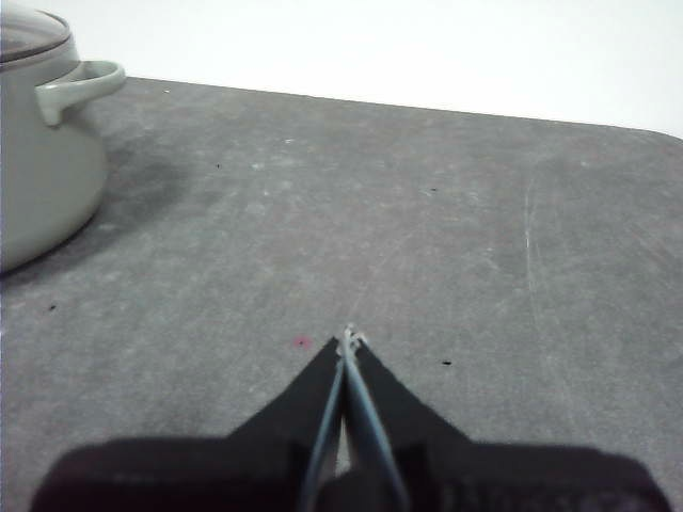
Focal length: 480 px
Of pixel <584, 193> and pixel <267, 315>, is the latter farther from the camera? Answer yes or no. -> No.
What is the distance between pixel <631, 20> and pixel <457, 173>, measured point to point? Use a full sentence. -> As the crow flies, pixel <631, 20> to pixel <457, 173> is 33.7 centimeters.
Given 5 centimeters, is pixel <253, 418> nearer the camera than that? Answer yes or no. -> No.
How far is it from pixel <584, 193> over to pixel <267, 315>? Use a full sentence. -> The actual distance between pixel <584, 193> and pixel <267, 315> is close to 37.1 centimeters.
